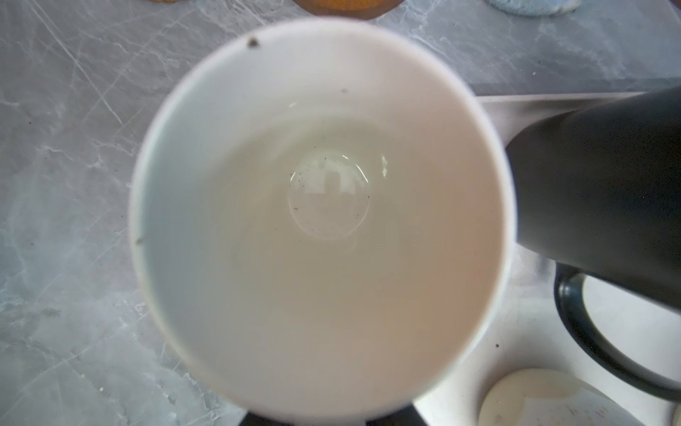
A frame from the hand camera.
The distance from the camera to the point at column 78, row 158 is 0.157 m.
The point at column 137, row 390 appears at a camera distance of 0.179 m.
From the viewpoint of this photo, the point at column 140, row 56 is 0.148 m away.
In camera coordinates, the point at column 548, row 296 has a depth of 0.163 m.
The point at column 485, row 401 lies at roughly 0.166 m from the camera.
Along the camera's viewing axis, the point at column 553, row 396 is 0.142 m out.
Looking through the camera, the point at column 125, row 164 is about 0.157 m away.
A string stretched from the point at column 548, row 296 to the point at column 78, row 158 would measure 0.326 m.
